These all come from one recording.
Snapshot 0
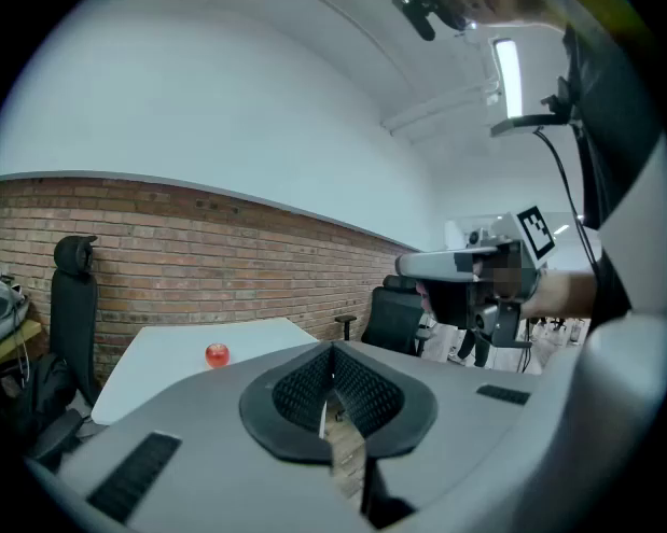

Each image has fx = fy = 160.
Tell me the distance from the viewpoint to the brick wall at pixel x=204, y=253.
26.4 in.

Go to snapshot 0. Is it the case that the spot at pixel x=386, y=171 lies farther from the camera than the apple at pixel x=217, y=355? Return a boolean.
True

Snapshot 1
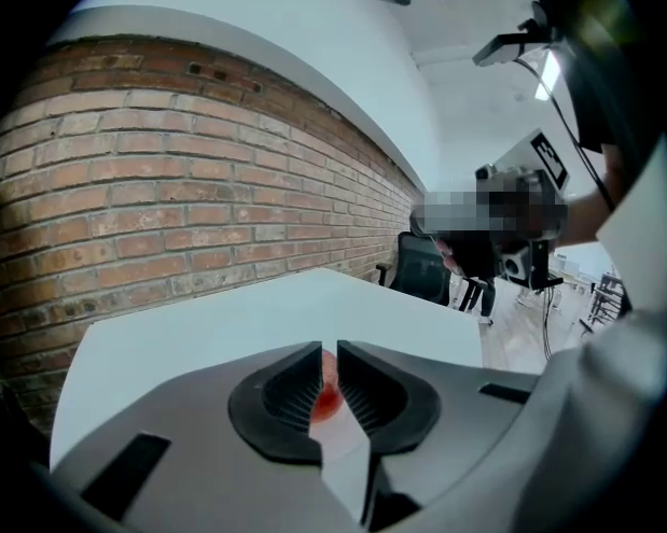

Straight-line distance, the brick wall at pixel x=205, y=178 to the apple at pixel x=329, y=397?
19.0 in.

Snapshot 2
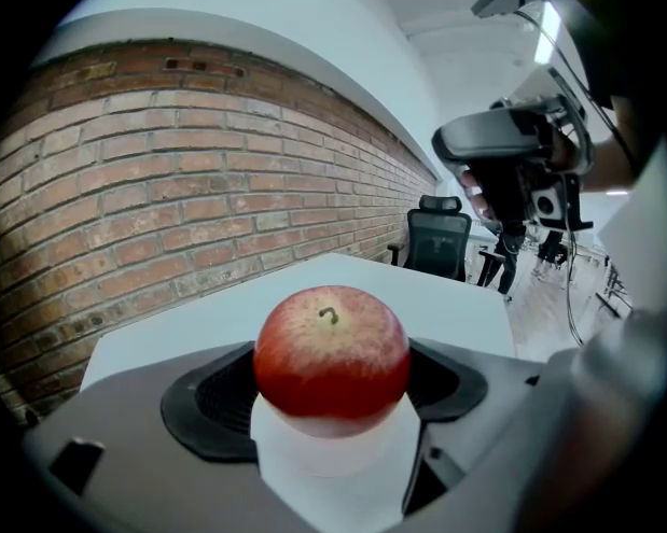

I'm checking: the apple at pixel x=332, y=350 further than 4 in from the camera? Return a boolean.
False

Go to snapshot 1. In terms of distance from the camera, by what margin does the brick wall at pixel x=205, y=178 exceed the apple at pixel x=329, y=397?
6.9 in.

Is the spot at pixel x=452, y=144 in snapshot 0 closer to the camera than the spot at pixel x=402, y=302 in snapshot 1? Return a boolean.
False

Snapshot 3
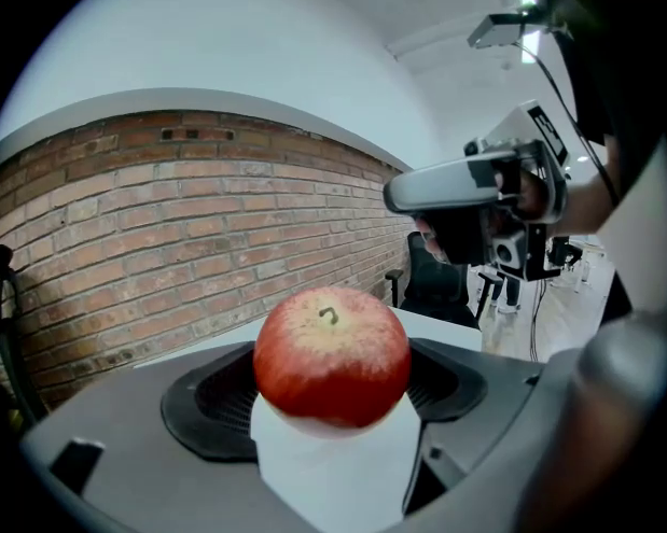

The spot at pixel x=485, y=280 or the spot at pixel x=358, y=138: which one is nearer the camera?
The spot at pixel x=358, y=138.

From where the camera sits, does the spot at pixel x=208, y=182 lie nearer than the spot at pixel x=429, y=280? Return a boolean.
True

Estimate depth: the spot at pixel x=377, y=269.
40.1 in.

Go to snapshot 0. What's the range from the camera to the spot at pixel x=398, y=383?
2.4 in.

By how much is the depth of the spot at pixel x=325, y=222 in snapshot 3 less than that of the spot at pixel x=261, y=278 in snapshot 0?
7.6 in.

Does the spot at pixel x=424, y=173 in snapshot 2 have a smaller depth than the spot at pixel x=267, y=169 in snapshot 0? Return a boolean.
False

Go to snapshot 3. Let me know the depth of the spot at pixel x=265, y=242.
19.9 in.

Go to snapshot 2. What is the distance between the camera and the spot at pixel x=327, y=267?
20.1 in.

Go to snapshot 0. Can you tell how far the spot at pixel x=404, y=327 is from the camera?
49.1 in.

